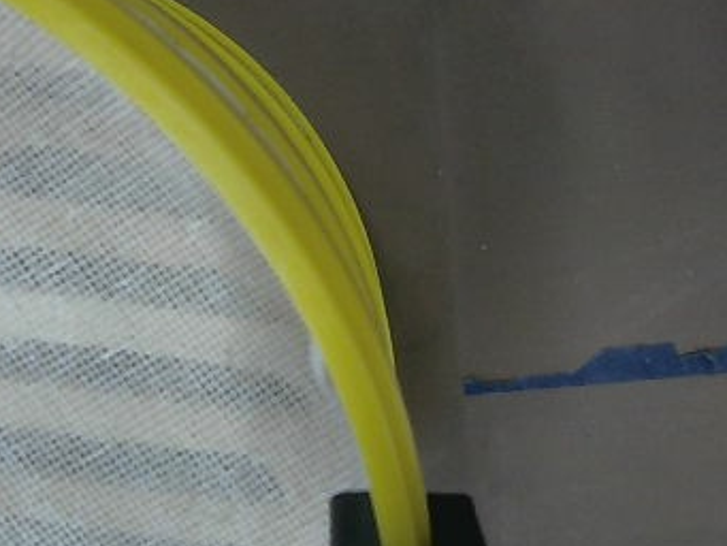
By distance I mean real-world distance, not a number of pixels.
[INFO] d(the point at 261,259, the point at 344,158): 10cm
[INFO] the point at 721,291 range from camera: 28cm
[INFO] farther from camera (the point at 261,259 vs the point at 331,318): the point at 261,259
